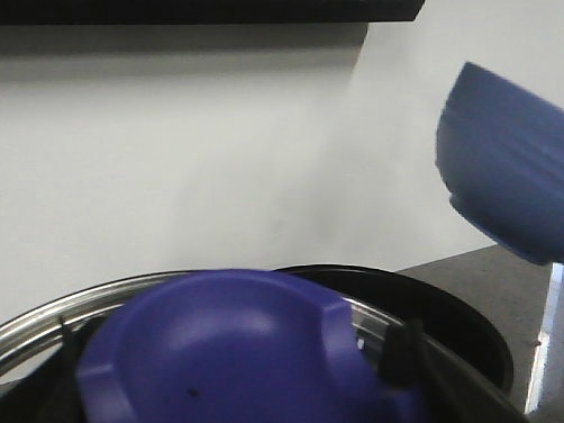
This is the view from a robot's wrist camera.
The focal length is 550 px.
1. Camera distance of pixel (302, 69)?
54.1 centimetres
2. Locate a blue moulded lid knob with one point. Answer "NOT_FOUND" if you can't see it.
(252, 394)
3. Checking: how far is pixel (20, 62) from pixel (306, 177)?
29.0 centimetres
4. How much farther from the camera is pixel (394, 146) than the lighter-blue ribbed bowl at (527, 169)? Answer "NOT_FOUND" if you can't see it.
40.6 centimetres
